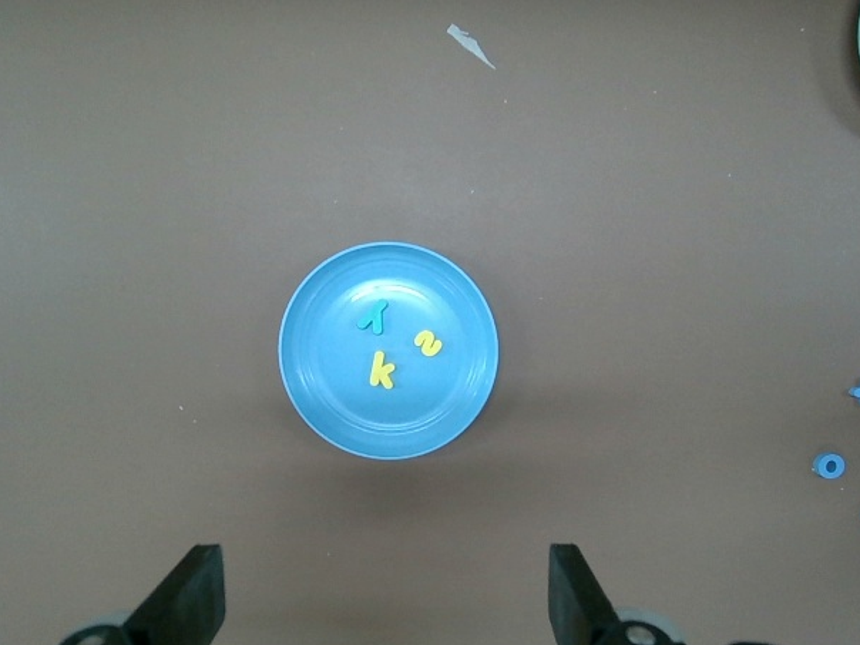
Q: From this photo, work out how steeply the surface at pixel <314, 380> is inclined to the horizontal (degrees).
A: 25
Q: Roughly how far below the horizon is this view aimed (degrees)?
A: 86
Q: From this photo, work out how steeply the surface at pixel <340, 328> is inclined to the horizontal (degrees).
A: 3
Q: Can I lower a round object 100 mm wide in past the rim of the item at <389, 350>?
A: yes
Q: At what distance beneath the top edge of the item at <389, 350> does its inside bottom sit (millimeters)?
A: 18
